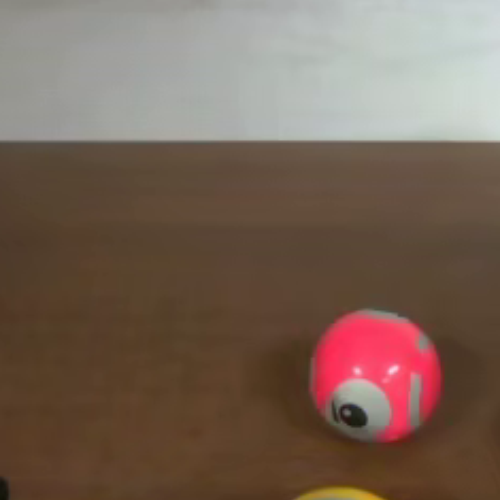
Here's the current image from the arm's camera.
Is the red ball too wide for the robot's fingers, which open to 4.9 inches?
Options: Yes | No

No

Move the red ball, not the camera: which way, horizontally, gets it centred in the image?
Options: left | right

left

